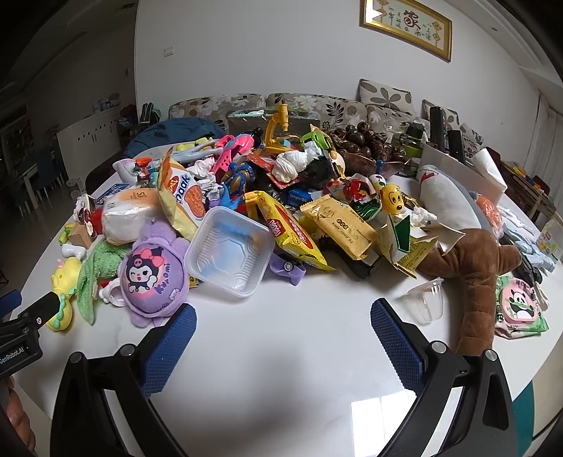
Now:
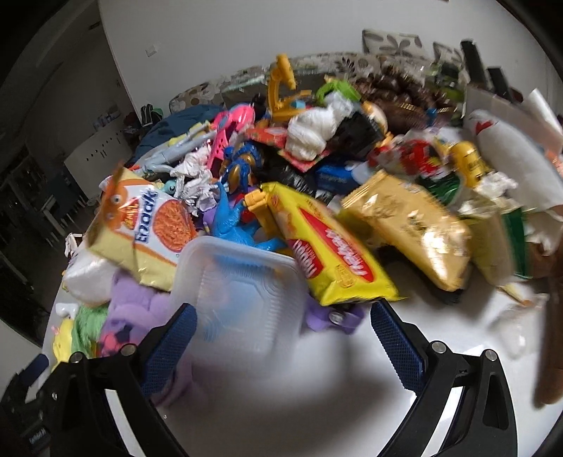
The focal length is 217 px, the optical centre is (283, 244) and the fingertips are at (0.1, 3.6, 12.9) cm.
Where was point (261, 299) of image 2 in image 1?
[243, 255]
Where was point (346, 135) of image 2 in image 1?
[312, 171]
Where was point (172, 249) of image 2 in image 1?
[194, 213]
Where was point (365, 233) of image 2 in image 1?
[312, 229]
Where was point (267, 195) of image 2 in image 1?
[257, 196]
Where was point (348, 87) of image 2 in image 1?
[324, 138]
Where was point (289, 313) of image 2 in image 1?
[259, 264]
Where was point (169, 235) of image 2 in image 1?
[192, 206]
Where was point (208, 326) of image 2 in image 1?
[206, 265]
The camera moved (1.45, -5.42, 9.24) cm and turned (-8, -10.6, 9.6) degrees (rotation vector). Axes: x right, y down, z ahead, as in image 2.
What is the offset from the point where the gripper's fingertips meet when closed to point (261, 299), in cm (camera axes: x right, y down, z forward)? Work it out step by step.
Same point in image 1: (243, 255)
Lens distortion: small
With the camera's turn undone = (243, 255) rotated by (8, 10.6, -9.6) degrees = (283, 228)
Disparity in y = 228 - 299 = -71 px
Pixels from centre = 228 - 244 = -16 px
Depth = (focal length × move down - pixels from centre × move ahead) / disparity = (217 × (-5.42) - (-16) × 9.24) / (-71) = (-1176.14 - (-147.84)) / (-71) = -1028.3 / (-71) = 14.5 cm
Right of the camera = (x - centre x) × depth / focal length = (261 - 283) × 14.5 / 217 = -1.5 cm
Down from the camera = (y - centre y) × depth / focal length = (299 - 244) × 14.5 / 217 = 3.7 cm
From the fingertips = (right, down, depth) - fingertips = (-1.5, 3.7, 14.5) - (0.1, 3.6, 12.9) = (-1.6, 0.1, 1.6) cm
Between the fingers? no
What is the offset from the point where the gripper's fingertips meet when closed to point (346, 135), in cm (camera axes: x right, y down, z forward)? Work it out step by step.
Same point in image 1: (312, 171)
Lens distortion: too large to triangulate
Depth ≈ 17.7 cm
Right of the camera ≈ 5.8 cm
Down from the camera ≈ -10.1 cm
From the fingertips = (right, down, depth) - fingertips = (5.8, -10.1, 17.7) - (0.1, 3.6, 12.9) = (5.7, -13.7, 4.8) cm
Between the fingers? no
